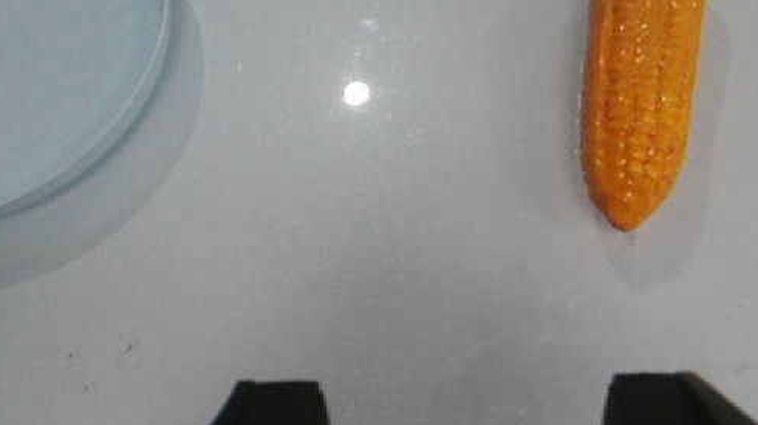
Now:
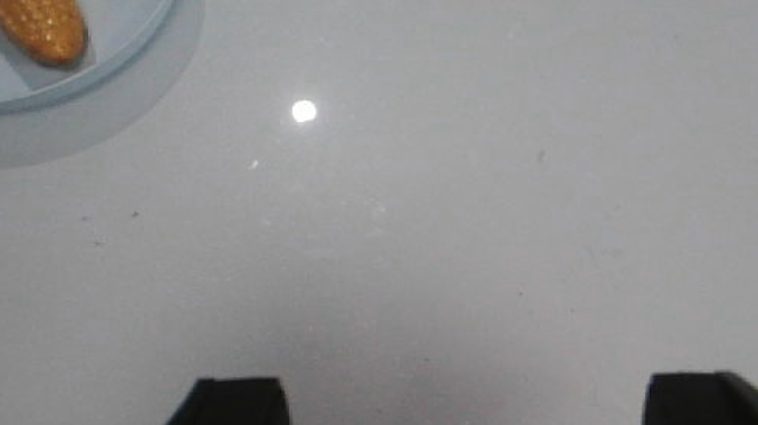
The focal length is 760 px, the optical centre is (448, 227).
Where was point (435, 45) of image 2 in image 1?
[484, 95]
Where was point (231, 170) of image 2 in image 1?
[242, 280]
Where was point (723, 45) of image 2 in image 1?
out of view
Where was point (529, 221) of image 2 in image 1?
[622, 327]
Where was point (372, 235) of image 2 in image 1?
[419, 357]
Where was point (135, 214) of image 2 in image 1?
[130, 345]
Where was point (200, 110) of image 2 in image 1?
[202, 203]
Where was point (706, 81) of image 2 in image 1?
out of view
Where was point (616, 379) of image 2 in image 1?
out of view
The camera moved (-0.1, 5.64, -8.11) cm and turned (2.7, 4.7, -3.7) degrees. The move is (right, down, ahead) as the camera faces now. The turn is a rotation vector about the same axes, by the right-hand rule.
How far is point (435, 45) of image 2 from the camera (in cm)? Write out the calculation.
In image 1: (484, 95)
Lens distortion: small
With the camera's turn undone = (484, 95) rotated by (-2.7, -4.7, 3.7) degrees = (429, 132)
Shift in y = 132 - 45 = 87 px
Pixels from centre = 132 - 227 = -95 px
Depth = (focal length × move down - pixels from centre × move ahead) / shift = (760 × 5.64 - (-95) × (-8.11)) / 87 = (4286.4 - 770.45) / 87 = 3515.95 / 87 = 40.4 cm
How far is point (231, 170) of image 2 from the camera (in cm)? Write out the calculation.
In image 1: (242, 280)
Lens distortion: small
With the camera's turn undone = (242, 280) rotated by (-2.7, -4.7, 3.7) degrees = (168, 302)
Shift in y = 302 - 170 = 132 px
Pixels from centre = 302 - 227 = 75 px
Depth = (focal length × move down - pixels from centre × move ahead) / shift = (760 × 5.64 - 75 × (-8.11)) / 132 = (4286.4 - (-608.25)) / 132 = 4894.65 / 132 = 37.1 cm
